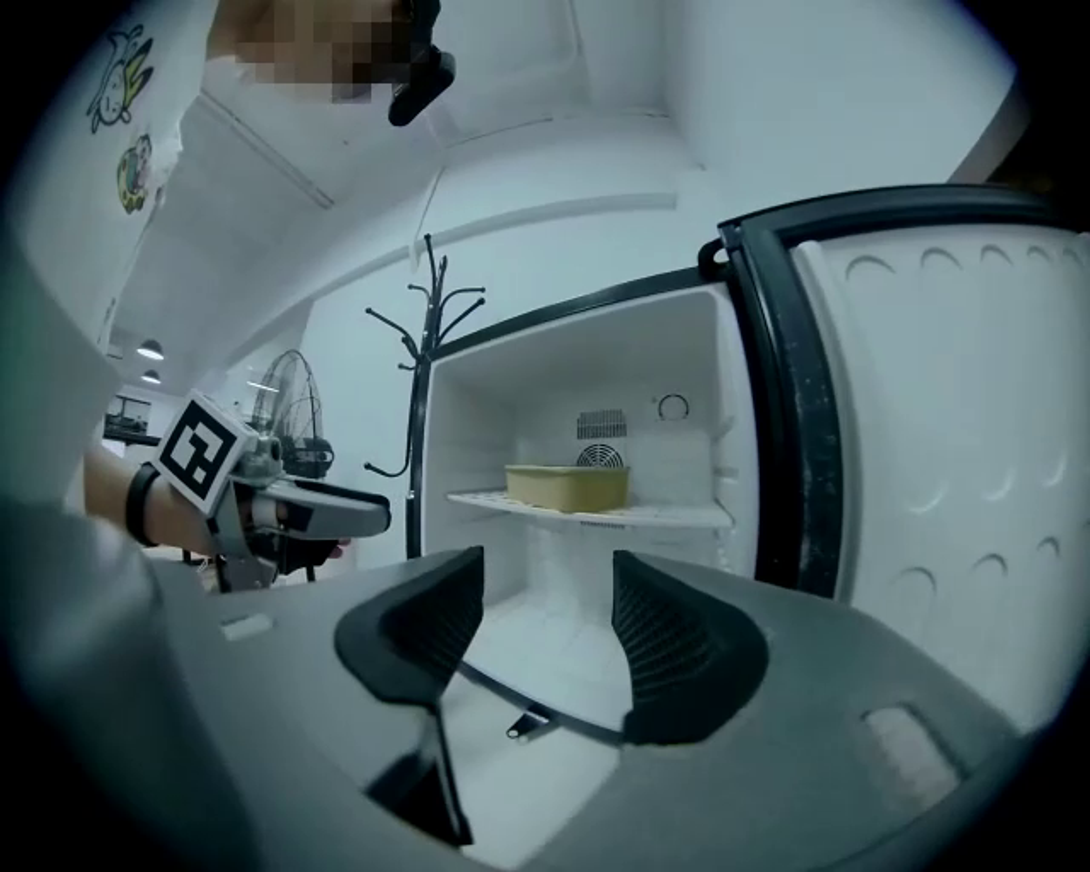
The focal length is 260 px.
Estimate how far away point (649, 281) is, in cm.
20.2
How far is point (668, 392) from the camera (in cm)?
36.5
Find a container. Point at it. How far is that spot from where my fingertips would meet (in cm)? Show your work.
Where the fingertips would meet: at (530, 548), depth ~ 10.7 cm
Container: at (567, 487), depth ~ 25.6 cm
Forward = object depth - fingertip depth = 25.6 - 10.7 = 14.9 cm
Right of the fingertips ~ 2.9 cm
Down from the fingertips ~ 0.9 cm
Distance = sqrt(forward**2 + right**2 + down**2) = sqrt(14.9**2 + 2.9**2 + 0.9**2) = 15.2 cm
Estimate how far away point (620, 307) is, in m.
0.215
